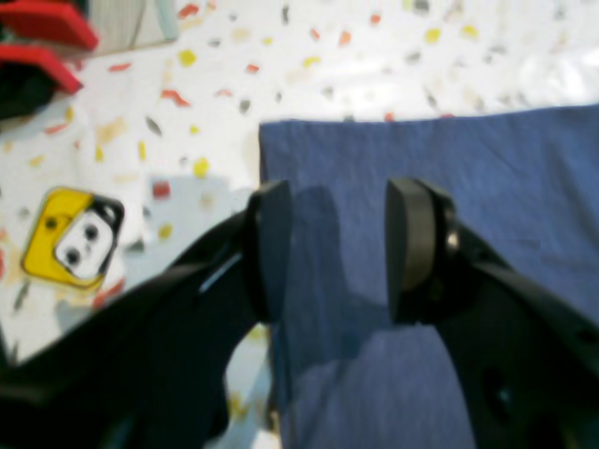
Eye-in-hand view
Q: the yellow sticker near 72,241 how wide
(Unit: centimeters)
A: Roughly 4.7 centimeters.
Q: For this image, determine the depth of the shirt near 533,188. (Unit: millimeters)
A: Roughly 209 millimeters.
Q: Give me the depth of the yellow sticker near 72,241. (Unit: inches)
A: Roughly 7.3 inches.
